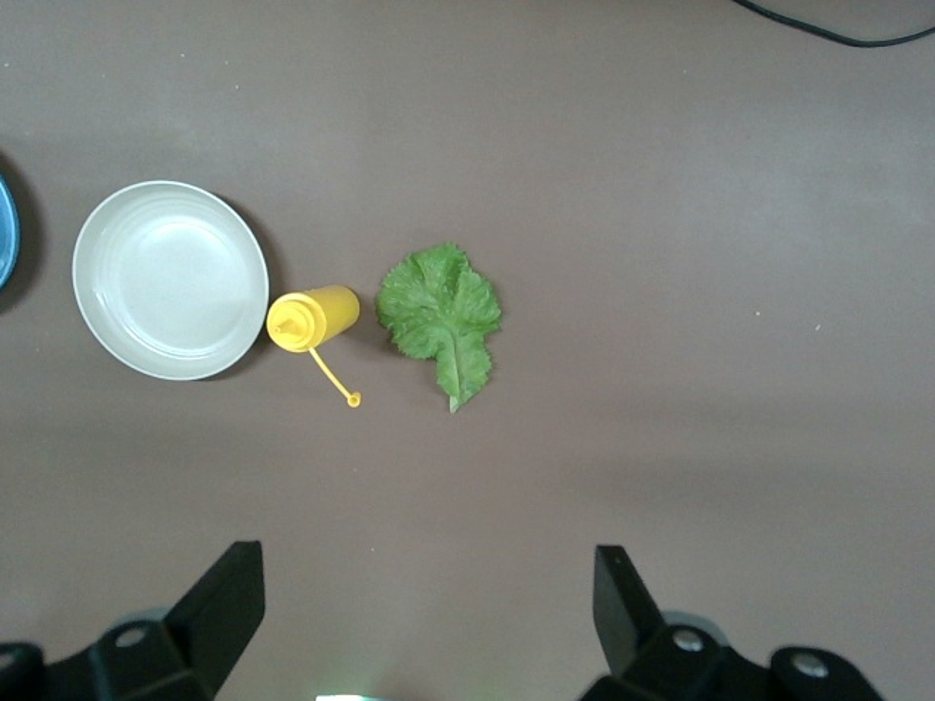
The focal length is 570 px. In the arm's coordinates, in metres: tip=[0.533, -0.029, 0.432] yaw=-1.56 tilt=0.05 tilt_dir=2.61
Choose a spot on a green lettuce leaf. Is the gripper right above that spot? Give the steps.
Green lettuce leaf: pixel (440, 310)
Going straight down, the gripper lands at: (467, 346)
Offset right in the image ≈ -0.027 m
Offset up in the image ≈ 0.037 m
Image right, in the arm's axes = (cos(yaw), sin(yaw)) = (cos(-1.56), sin(-1.56)) = (0.011, -1.000)
Image up, in the arm's axes = (-sin(yaw), cos(yaw)) = (1.000, 0.011)
Move = offset right × image right + offset up × image up = -0.027 × (0.011, -1.000) + 0.037 × (1.000, 0.011) = (0.037, 0.027) m
Goal = tip + move = (0.533, -0.029) + (0.037, 0.027) = (0.570, -0.002) m
Distance to move = √(0.037² + 0.027²) = 0.046 m
Lined up (within 0.02 m)? 0.046 ≥ 0.02, so no
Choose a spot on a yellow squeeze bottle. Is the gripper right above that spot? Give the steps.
Yellow squeeze bottle: pixel (310, 317)
Going straight down, the gripper lands at: (467, 346)
Offset right in the image ≈ -0.118 m
Offset up in the image ≈ 0.044 m
Image right, in the arm's axes = (cos(yaw), sin(yaw)) = (cos(-1.56), sin(-1.56)) = (0.011, -1.000)
Image up, in the arm's axes = (-sin(yaw), cos(yaw)) = (1.000, 0.011)
Move = offset right × image right + offset up × image up = -0.118 × (0.011, -1.000) + 0.044 × (1.000, 0.011) = (0.043, 0.118) m
Goal = tip + move = (0.533, -0.029) + (0.043, 0.118) = (0.576, 0.089) m
Distance to move = √(0.043² + 0.118²) = 0.126 m
Lined up (within 0.02 m)? 0.126 ≥ 0.02, so no
